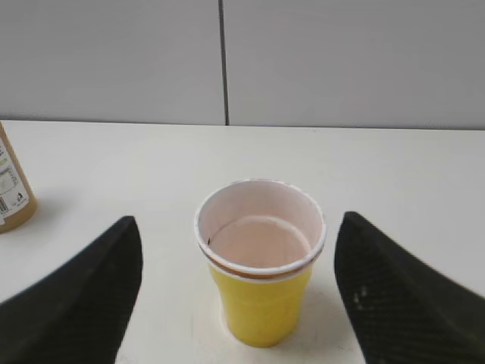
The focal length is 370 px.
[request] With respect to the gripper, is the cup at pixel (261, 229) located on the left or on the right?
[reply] right
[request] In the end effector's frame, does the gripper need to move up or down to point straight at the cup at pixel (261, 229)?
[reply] down
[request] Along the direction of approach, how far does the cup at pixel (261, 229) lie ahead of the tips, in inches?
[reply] 4.0
